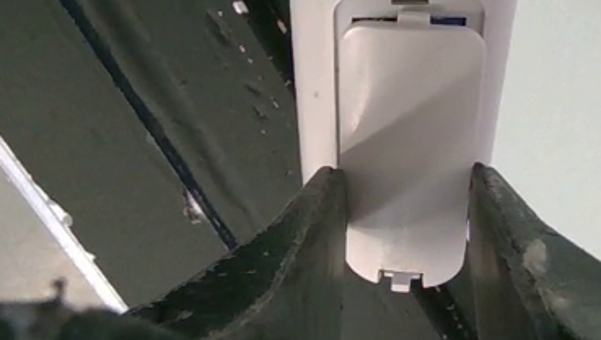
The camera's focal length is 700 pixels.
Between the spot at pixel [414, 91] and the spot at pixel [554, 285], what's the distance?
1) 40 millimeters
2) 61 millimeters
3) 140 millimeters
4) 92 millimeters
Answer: 2) 61 millimeters
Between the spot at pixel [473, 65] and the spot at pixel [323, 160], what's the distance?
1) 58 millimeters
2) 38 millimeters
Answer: 2) 38 millimeters
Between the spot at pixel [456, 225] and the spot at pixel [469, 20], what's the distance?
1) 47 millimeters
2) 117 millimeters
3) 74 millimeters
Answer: 1) 47 millimeters
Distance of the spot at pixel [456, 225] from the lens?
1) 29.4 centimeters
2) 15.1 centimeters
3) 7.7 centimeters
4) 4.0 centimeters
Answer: 2) 15.1 centimeters
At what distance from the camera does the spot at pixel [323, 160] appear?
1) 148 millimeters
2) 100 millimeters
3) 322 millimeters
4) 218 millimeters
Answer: 1) 148 millimeters
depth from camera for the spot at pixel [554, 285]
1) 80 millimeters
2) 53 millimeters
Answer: 1) 80 millimeters
